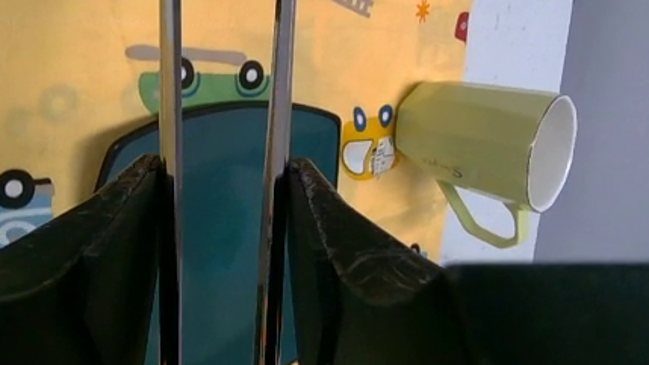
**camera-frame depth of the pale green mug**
39.6cm

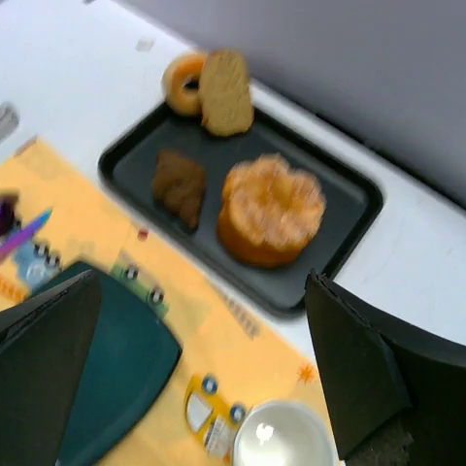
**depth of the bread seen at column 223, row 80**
52.4cm

